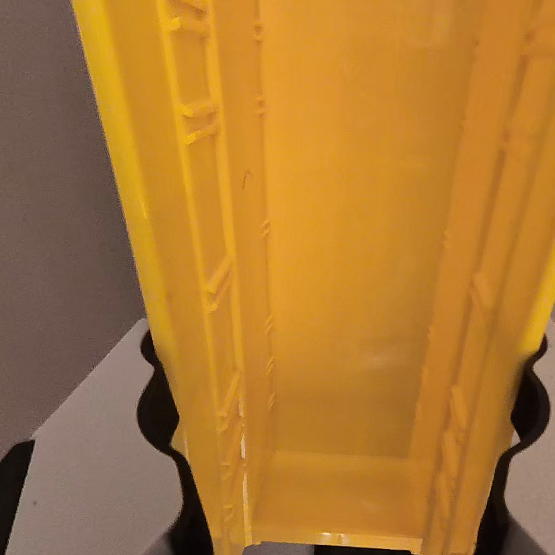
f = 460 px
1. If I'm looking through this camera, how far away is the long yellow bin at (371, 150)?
~19.0 cm
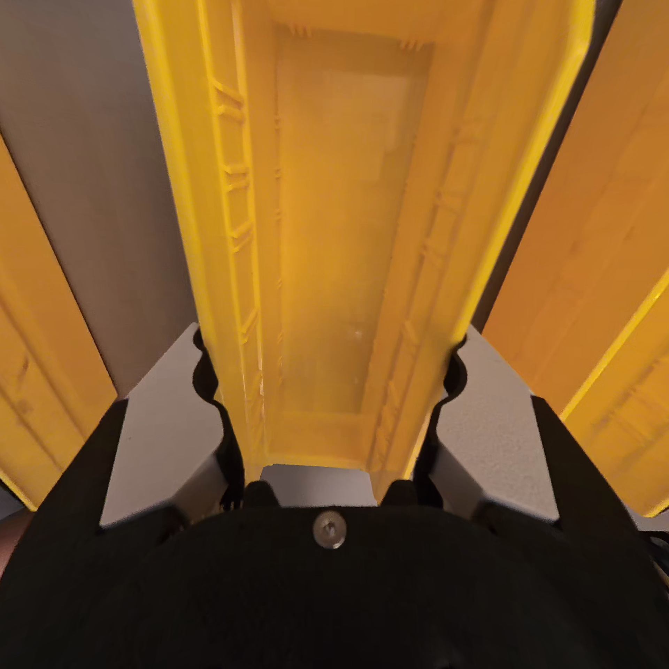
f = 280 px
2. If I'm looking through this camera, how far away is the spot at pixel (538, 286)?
~16.3 cm
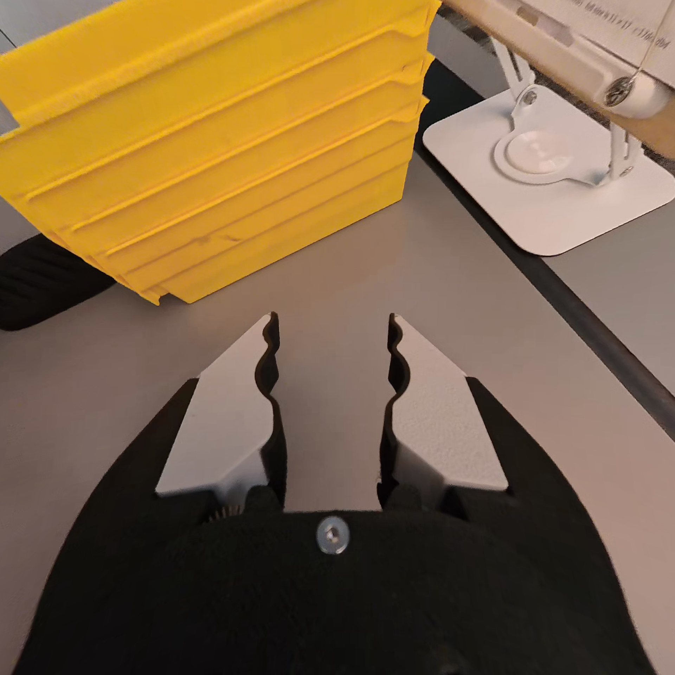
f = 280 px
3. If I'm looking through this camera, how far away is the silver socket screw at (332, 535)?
~5.3 cm
